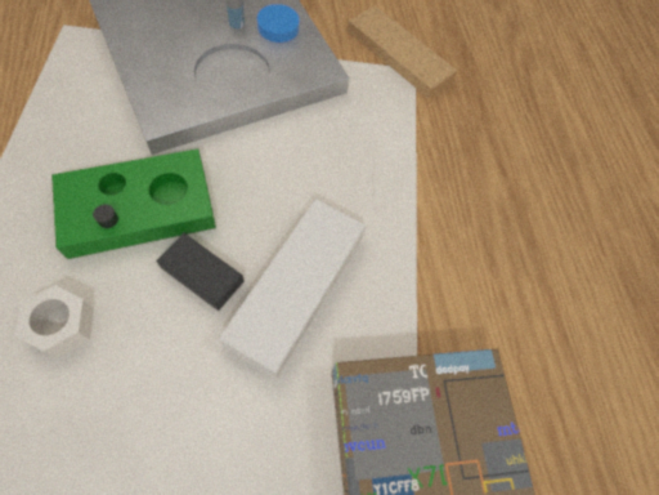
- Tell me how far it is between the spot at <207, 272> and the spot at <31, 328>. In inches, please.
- 3.8 in
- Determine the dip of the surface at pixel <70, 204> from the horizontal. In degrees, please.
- 0 deg
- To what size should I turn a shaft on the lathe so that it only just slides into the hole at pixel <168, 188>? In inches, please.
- 0.9 in
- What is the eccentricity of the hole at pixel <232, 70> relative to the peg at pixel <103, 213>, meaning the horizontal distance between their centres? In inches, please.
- 5.6 in
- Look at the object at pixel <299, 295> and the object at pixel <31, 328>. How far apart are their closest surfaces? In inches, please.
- 2.9 in
